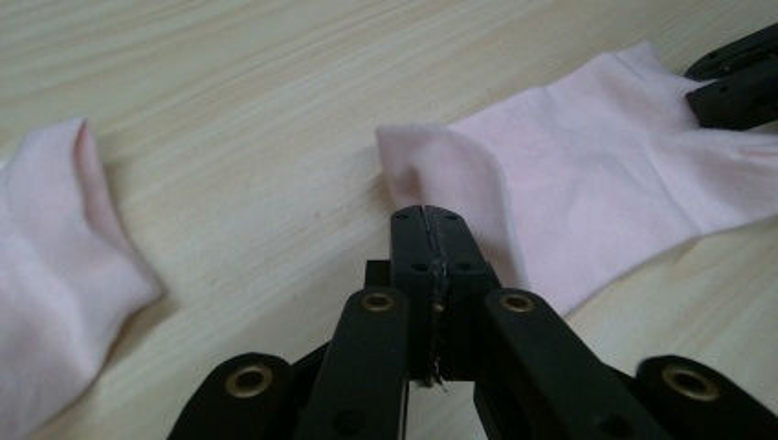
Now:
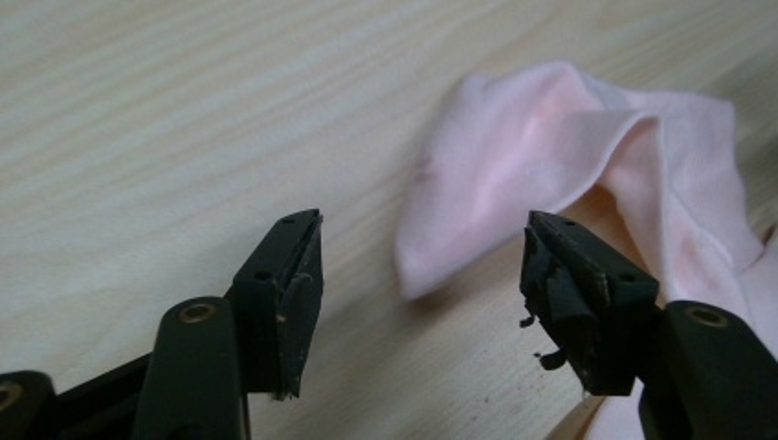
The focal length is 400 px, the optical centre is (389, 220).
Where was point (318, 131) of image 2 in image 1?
[189, 28]
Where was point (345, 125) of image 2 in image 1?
[213, 24]
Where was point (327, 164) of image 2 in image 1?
[194, 49]
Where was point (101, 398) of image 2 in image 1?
on the gripper
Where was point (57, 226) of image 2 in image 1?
out of view
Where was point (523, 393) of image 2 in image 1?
[355, 212]
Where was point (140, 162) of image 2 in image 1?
[30, 48]
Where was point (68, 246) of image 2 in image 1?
out of view
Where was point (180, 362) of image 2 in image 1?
on the gripper
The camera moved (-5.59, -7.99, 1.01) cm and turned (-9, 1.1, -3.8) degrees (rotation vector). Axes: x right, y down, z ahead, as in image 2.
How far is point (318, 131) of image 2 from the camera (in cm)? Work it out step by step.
Same point in image 1: (189, 28)
Lens distortion: small
Corrected for the turn = (189, 28) rotated by (9, -1.1, 3.8) degrees = (176, -74)
Parallax in y = -74 - 131 = -205 px
Pixels from centre = -74 - 220 = -294 px
Depth = (focal length * move down - pixels from centre * move ahead) / parallax = (400 * (-7.99) - (-294) * 1.01) / (-205) = (-3196 - (-296.94)) / (-205) = -2899.06 / (-205) = 14.1 cm
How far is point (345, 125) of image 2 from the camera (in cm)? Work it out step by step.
Same point in image 1: (213, 24)
Lens distortion: small
Corrected for the turn = (213, 24) rotated by (9, -1.1, 3.8) degrees = (203, -77)
Parallax in y = -77 - 125 = -202 px
Pixels from centre = -77 - 220 = -297 px
Depth = (focal length * move down - pixels from centre * move ahead) / parallax = (400 * (-7.99) - (-297) * 1.01) / (-202) = (-3196 - (-299.97)) / (-202) = -2896.03 / (-202) = 14.3 cm
